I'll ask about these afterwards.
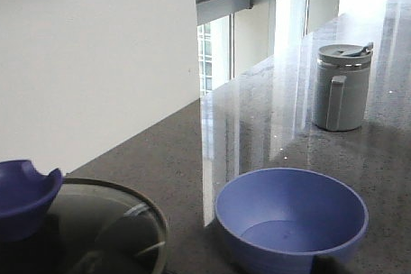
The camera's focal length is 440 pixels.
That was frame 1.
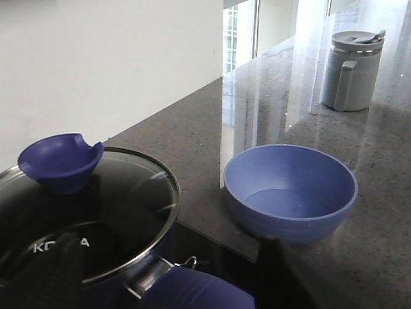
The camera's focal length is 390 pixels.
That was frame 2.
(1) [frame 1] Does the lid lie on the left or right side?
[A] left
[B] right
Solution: B
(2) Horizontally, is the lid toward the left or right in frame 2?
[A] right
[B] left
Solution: B
